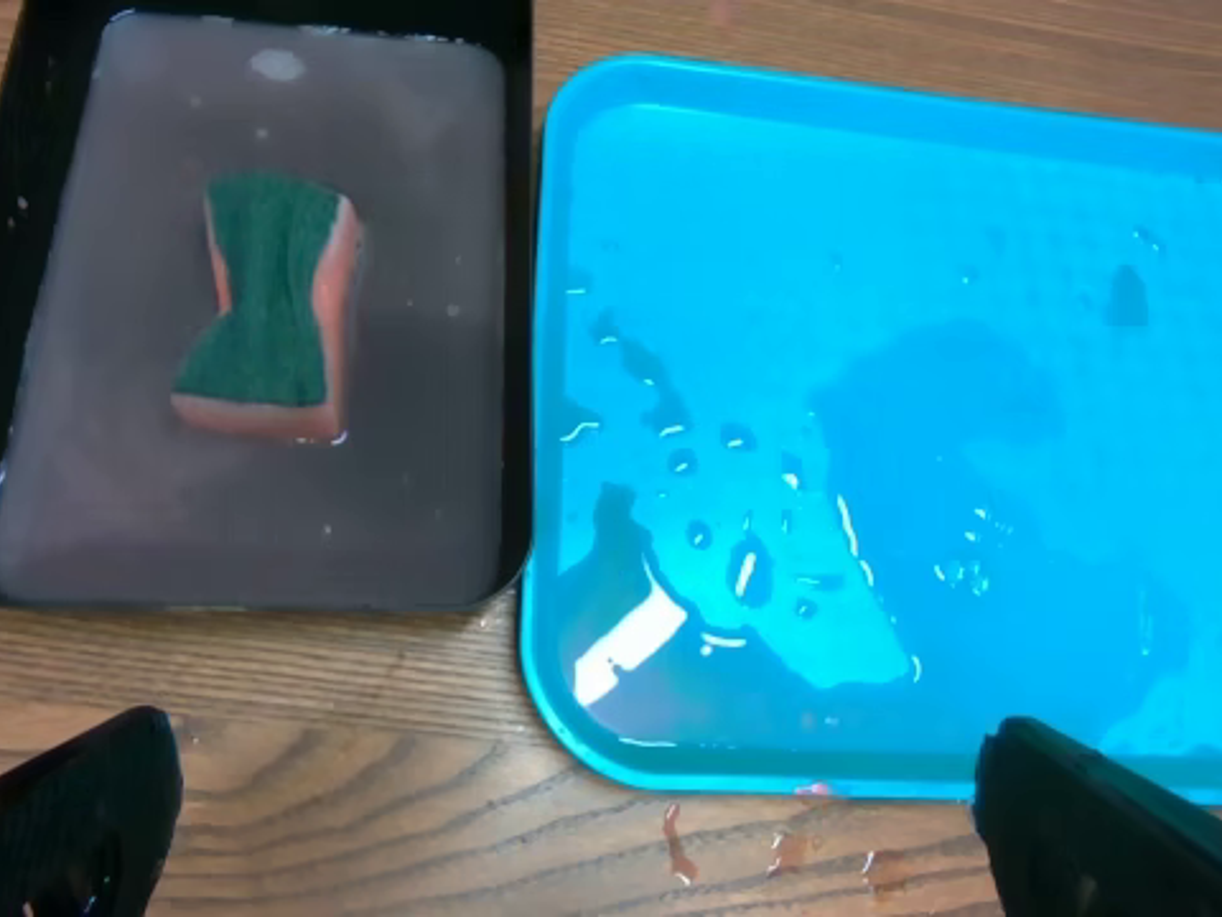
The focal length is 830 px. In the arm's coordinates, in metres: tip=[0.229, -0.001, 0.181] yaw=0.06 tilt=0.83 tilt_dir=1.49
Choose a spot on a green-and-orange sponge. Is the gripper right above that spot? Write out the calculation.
Green-and-orange sponge: pixel (273, 304)
Going straight down, the gripper lands at: (488, 764)
Error right in the image ≈ -0.081 m
Error up in the image ≈ 0.146 m
Image right, in the arm's axes = (cos(yaw), sin(yaw)) = (cos(0.06), sin(0.06)) = (0.998, 0.060)
Image up, in the arm's axes = (-sin(yaw), cos(yaw)) = (-0.060, 0.998)
Move = error right * image right + error up * image up = -0.081 * (0.998, 0.060) + 0.146 * (-0.060, 0.998) = (-0.090, 0.141) m
Goal = tip + move = (0.229, -0.001) + (-0.090, 0.141) = (0.139, 0.140) m
Length of the move = sqrt((-0.090)^2 + 0.141^2) = 0.167 m
Lined up (within 0.02 m)? 0.167 >= 0.02, so no
